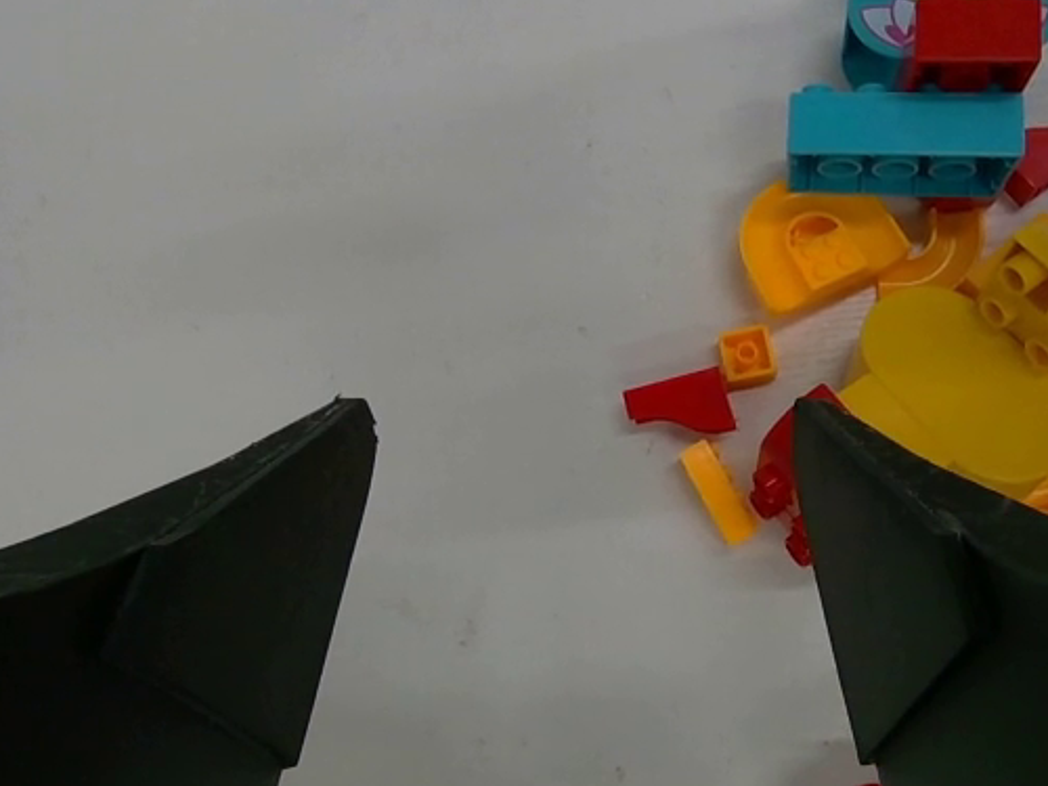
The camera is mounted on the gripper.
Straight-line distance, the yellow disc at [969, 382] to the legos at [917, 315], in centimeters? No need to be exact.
2
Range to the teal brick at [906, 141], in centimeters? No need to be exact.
23
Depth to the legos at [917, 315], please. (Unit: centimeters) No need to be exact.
23
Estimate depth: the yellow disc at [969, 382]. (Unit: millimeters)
216
